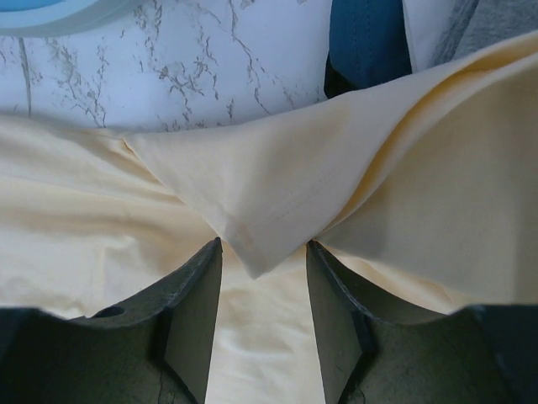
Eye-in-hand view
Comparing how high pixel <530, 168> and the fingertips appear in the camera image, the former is higher.
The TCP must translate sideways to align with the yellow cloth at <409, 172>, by 67 mm to the right.
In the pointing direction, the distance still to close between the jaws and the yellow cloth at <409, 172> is 25 mm.
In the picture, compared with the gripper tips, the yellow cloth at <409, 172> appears higher.
